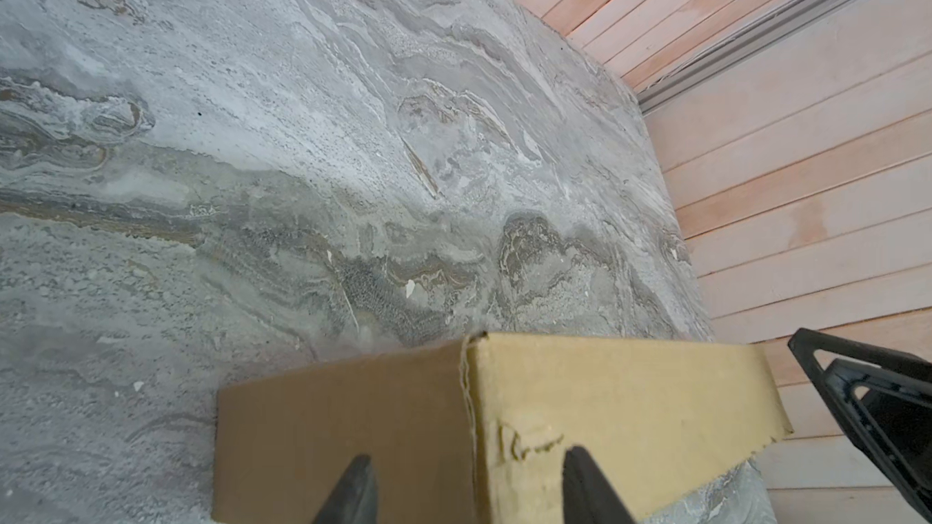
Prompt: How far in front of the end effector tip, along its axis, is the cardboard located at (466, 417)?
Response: 1.5 cm or so.

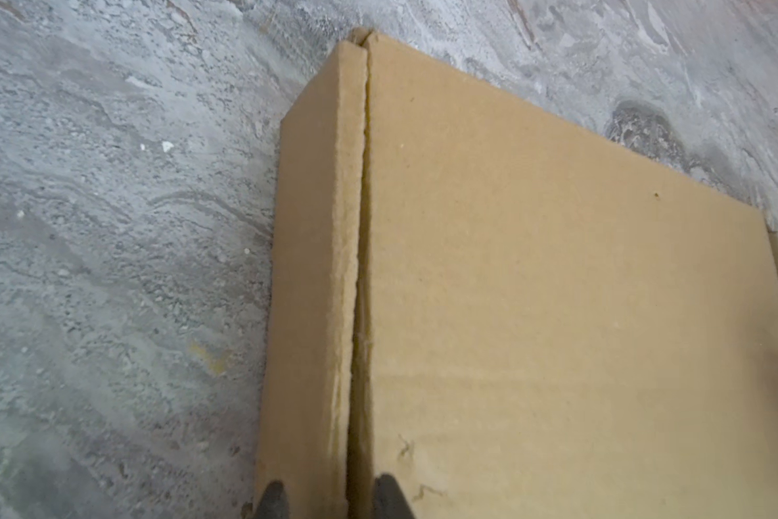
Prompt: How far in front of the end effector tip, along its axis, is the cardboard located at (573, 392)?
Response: 4.2 cm or so.

